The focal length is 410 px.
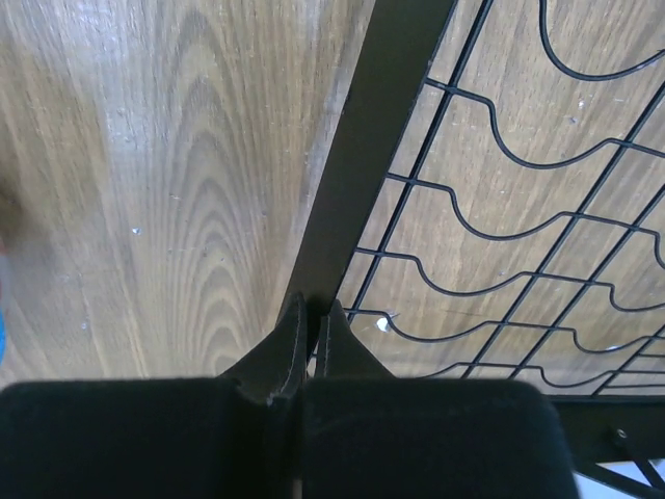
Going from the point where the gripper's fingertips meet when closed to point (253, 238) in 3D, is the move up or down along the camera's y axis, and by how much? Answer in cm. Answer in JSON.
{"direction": "up", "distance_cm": 2.6}

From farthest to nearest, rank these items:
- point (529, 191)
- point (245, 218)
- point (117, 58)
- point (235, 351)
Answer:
point (235, 351) → point (529, 191) → point (245, 218) → point (117, 58)

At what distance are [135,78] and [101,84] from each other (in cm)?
1.2

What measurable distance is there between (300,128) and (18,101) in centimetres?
9.8

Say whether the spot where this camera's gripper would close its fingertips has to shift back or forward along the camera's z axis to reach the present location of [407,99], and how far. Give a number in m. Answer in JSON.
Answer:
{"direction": "back", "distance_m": 0.039}

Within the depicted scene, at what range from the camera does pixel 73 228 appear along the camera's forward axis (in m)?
0.170

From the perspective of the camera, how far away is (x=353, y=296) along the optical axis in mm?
226

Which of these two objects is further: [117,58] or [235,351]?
[235,351]

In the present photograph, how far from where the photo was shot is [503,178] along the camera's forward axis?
0.644 ft

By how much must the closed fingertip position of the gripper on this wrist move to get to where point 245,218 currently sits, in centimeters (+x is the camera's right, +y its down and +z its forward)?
(-3.4, -3.4, 3.4)

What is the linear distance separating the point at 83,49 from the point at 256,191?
0.077m

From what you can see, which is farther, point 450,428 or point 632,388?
point 632,388

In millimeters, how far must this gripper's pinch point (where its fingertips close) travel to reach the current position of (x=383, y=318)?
101

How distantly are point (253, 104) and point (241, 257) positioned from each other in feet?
0.240

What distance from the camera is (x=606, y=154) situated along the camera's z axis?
19.9 cm

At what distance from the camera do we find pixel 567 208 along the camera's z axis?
21.6cm

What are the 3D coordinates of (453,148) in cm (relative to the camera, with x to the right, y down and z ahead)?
(5.3, -4.6, 18.1)

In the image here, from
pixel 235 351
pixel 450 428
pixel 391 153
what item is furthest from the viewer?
pixel 235 351

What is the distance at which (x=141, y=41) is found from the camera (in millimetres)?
135

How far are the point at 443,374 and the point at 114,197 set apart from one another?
0.235 meters

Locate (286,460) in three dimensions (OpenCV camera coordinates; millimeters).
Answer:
(-8, 32, 62)

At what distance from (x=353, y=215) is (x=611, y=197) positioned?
16.9 centimetres

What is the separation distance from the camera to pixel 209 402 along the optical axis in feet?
0.120

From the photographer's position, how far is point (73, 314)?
7.78 inches

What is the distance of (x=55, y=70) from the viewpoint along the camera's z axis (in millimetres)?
135

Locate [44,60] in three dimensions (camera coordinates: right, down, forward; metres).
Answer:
(-0.096, -0.063, 0.133)

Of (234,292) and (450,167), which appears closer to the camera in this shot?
(450,167)
